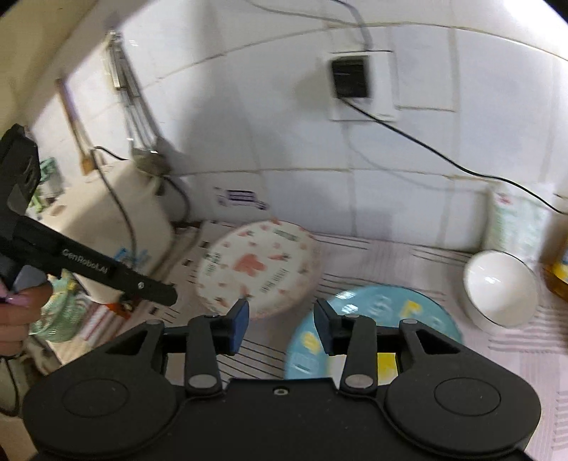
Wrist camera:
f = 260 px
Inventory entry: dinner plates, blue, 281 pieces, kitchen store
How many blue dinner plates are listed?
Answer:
281 pieces
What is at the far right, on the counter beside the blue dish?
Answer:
A white cup or small bowl
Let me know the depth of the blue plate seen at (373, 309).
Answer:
About 307 mm from the camera.
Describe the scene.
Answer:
A counter against a white tiled wall holds several dishes, including a white one and a blue one. A black gripper reaches in from the bottom, and a hand with a black device comes in from the left. A dark cable runs across the wall from a plugged outlet.
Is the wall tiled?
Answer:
Yes, the wall is covered in white tiles.
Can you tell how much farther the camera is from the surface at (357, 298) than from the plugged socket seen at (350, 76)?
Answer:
103 mm farther.
